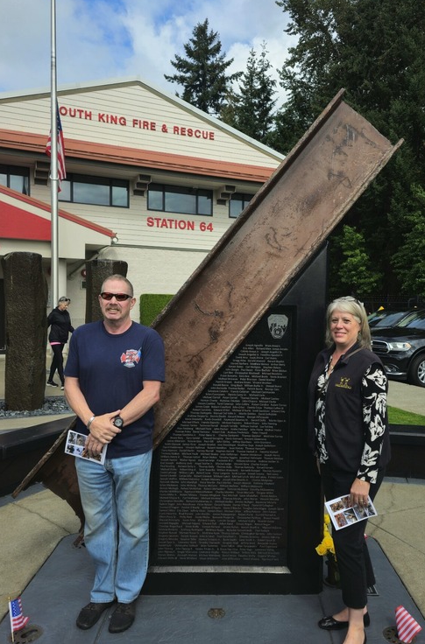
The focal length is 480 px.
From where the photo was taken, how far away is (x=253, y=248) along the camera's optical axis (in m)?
2.83

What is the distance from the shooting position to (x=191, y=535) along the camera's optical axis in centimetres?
285

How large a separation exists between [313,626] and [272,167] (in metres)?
20.6

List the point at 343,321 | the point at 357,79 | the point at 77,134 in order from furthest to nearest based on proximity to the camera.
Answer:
the point at 357,79 > the point at 77,134 > the point at 343,321

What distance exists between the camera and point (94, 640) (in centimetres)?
249

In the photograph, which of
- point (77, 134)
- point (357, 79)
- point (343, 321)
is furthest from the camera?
point (357, 79)

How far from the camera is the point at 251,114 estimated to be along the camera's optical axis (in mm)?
36361

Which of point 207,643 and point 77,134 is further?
point 77,134

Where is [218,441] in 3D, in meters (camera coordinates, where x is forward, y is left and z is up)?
(2.80, -0.04, -0.69)

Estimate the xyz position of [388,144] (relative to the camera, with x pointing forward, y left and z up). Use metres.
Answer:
(2.74, -1.03, 1.03)

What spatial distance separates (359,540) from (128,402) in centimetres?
134

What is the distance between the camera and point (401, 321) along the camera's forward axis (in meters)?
12.1

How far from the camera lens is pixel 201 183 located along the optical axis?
20.2m

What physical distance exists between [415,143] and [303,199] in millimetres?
27012

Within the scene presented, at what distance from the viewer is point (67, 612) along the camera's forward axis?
273 centimetres

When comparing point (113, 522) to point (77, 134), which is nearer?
point (113, 522)

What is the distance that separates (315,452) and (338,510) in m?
0.33

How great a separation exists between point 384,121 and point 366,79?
365cm

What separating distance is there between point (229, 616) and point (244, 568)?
0.27 meters

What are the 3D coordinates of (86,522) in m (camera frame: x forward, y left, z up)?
(2.64, 0.68, -1.09)

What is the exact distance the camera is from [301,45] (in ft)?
99.7

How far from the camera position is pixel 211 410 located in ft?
9.13

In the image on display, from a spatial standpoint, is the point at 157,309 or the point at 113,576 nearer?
the point at 113,576
